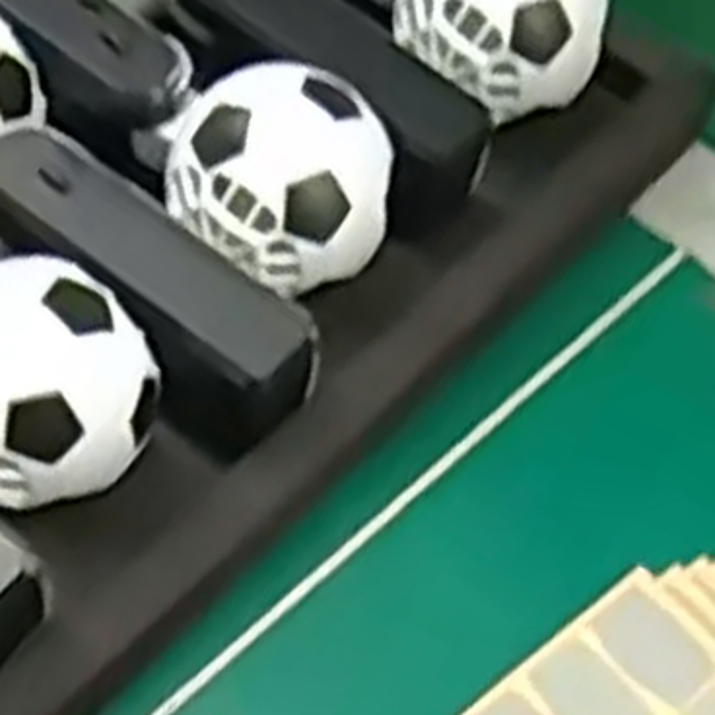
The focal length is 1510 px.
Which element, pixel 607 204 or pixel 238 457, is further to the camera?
pixel 607 204

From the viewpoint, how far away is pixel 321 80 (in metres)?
0.426

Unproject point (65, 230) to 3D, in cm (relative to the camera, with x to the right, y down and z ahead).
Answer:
(-8.0, -3.5, 41.3)

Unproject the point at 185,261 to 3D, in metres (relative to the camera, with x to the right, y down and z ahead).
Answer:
(-0.047, -0.026, 0.417)

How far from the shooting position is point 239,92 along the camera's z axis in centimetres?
42.4

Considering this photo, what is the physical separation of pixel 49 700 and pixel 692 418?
0.703 ft

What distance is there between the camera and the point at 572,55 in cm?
46.9

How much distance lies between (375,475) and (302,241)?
0.239 feet

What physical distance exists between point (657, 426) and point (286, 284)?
12.2cm

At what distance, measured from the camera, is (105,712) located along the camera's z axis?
15.21 inches

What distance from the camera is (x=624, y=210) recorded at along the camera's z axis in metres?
0.501

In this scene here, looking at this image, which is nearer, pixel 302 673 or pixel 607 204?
pixel 302 673

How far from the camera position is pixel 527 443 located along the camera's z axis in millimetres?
454

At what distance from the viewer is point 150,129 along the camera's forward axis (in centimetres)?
44.5

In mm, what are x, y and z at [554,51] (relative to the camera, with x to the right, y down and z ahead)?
(57, -89, 464)

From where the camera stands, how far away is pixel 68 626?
0.374m

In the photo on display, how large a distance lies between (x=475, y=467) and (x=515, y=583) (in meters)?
0.037

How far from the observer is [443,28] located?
463 millimetres

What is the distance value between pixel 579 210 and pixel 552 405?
2.40 inches

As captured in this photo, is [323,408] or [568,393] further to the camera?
[568,393]
